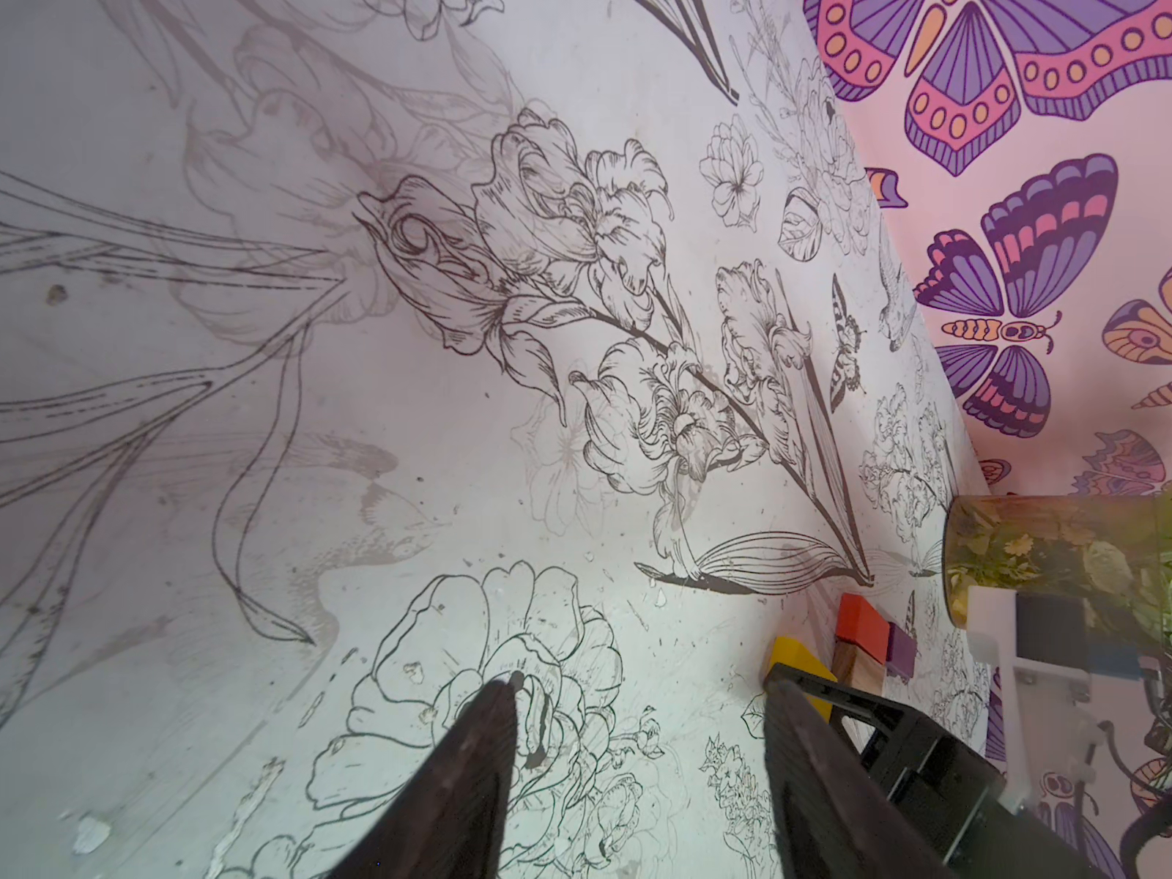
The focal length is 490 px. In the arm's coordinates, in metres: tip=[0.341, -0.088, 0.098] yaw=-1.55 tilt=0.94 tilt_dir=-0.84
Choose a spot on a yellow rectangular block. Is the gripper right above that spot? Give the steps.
Yellow rectangular block: pixel (792, 654)
Going straight down, the gripper lands at: (444, 620)
Error right in the image ≈ 0.204 m
Error up in the image ≈ -0.056 m
Image right, in the arm's axes = (cos(yaw), sin(yaw)) = (cos(-1.55), sin(-1.55)) = (0.021, -1.000)
Image up, in the arm's axes = (-sin(yaw), cos(yaw)) = (1.000, 0.021)
Move = error right × image right + error up × image up = 0.204 × (0.021, -1.000) + (-0.056) × (1.000, 0.021) = (-0.052, -0.205) m
Target = tip + move = (0.341, -0.088) + (-0.052, -0.205) = (0.289, -0.293) m
Length of the move = √((-0.052)² + (-0.205)²) = 0.211 m
Lined up (within 0.02 m)? 0.211 ≥ 0.02, so no
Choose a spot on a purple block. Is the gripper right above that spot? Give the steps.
Purple block: pixel (899, 642)
Going straight down, the gripper lands at: (444, 620)
Error right in the image ≈ 0.367 m
Error up in the image ≈ -0.086 m
Image right, in the arm's axes = (cos(yaw), sin(yaw)) = (cos(-1.55), sin(-1.55)) = (0.021, -1.000)
Image up, in the arm's axes = (-sin(yaw), cos(yaw)) = (1.000, 0.021)
Move = error right × image right + error up × image up = 0.367 × (0.021, -1.000) + (-0.086) × (1.000, 0.021) = (-0.078, -0.369) m
Target = tip + move = (0.341, -0.088) + (-0.078, -0.369) = (0.263, -0.457) m
Length of the move = √((-0.078)² + (-0.369)²) = 0.377 m
Lined up (within 0.02 m)? 0.377 ≥ 0.02, so no
